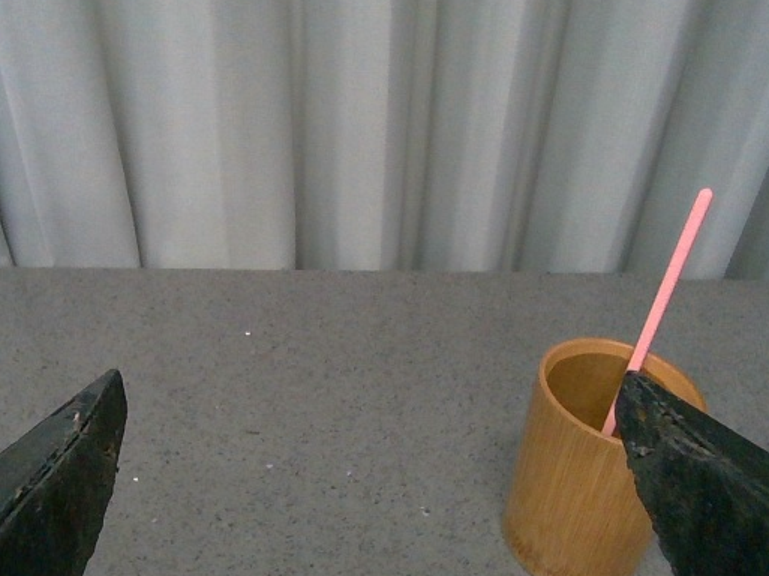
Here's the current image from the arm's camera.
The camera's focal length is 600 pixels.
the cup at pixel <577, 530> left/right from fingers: 13.6 cm right
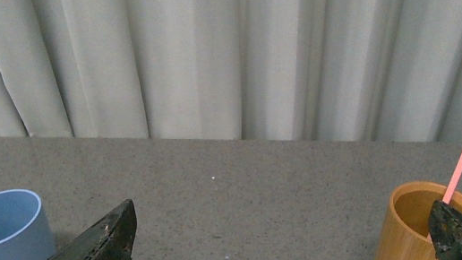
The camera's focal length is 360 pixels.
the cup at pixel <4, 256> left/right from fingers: 23.1 cm left
